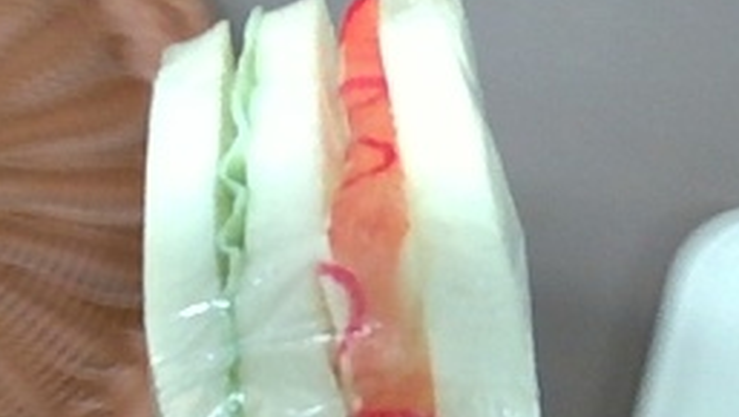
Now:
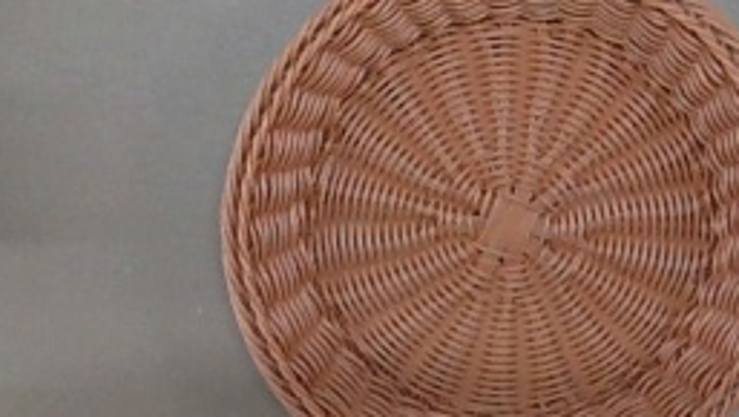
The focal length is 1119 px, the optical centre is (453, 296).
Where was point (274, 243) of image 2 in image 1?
out of view
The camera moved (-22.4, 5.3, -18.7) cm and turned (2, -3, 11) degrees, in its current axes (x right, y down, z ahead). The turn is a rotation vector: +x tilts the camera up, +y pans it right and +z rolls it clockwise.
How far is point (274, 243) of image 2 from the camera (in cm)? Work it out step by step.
Same point in image 1: out of view, so can't triangulate
Estimated depth: about 58.3 cm
